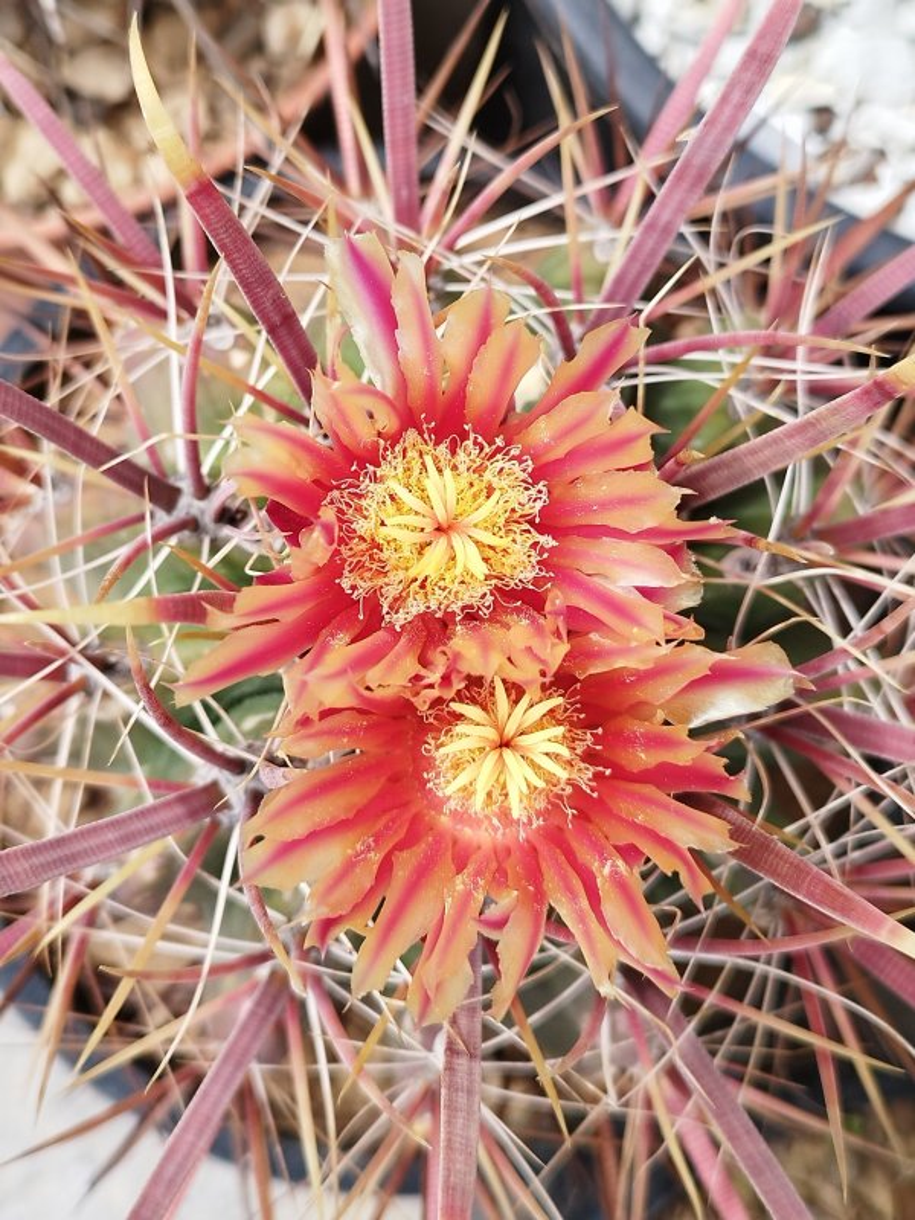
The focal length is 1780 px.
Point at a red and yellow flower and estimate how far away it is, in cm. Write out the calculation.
Location: (455, 482)
Opposite edges: (249, 496), (720, 523)
Size in the image = √((720 - 249)² + (523 - 496)²) = 472 px
Actual size ≈ 5.4 cm
Distance from the camera = focal length × actual size / size in the image = 1780 × 5.4 / 472 = 20.4 cm
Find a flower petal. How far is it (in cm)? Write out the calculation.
Location: (417, 342)
Opposite edges: (406, 253), (427, 423)
Size in the image = √((427 - 406)² + (423 - 253)²) = 171 px
Actual size ≈ 1.9 cm
Distance from the camera = focal length × actual size / size in the image = 1780 × 1.9 / 171 = 19.8 cm
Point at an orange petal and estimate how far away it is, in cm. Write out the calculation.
Location: (450, 946)
Opposite edges: (424, 1024), (482, 851)
Size in the image = √((482 - 424)² + (1024 - 851)²) = 182 px
Actual size ≈ 2.0 cm
Distance from the camera = focal length × actual size / size in the image = 1780 × 2.0 / 182 = 19.6 cm
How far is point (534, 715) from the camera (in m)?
0.198
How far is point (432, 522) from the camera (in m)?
0.202
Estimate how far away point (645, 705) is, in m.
0.206
